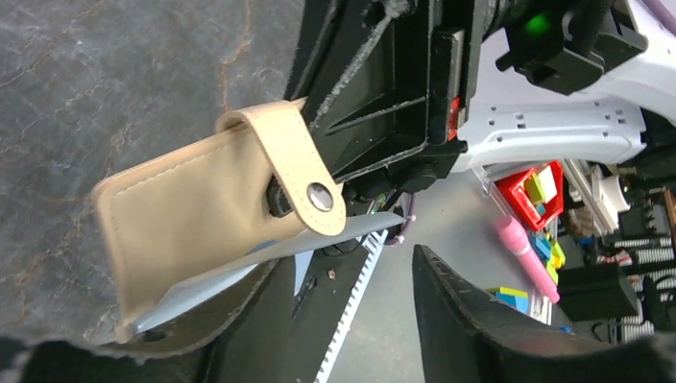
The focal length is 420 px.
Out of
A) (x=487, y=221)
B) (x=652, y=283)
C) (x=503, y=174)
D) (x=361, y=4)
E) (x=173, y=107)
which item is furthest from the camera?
(x=652, y=283)

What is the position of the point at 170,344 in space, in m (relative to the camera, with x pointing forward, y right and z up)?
(0.069, -0.027, -0.025)

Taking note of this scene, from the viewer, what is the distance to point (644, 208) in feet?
12.48

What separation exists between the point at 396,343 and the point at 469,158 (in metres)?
0.23

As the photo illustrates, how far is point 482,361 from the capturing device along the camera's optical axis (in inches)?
2.44

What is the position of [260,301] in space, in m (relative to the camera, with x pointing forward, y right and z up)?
(0.097, -0.018, -0.026)

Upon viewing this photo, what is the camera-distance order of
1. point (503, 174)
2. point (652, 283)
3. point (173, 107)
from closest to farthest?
point (173, 107)
point (503, 174)
point (652, 283)

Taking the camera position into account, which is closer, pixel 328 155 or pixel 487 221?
pixel 328 155

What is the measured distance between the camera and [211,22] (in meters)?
0.44

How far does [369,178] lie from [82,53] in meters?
0.28

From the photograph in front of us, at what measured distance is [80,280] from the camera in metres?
0.29

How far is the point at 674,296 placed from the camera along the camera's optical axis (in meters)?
3.19

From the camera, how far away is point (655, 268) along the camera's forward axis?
3365mm

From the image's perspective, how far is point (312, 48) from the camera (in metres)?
0.16

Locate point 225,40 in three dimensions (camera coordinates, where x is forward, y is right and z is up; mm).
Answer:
(446, -118, 158)

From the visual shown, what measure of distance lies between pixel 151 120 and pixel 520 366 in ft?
1.22

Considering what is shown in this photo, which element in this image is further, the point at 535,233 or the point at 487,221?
the point at 535,233

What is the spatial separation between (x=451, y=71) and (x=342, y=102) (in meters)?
0.05

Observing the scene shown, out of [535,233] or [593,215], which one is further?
[593,215]

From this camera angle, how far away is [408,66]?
17.6cm

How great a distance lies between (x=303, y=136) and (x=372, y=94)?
0.06 meters

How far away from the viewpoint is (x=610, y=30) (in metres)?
0.24

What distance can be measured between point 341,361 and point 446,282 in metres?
0.35
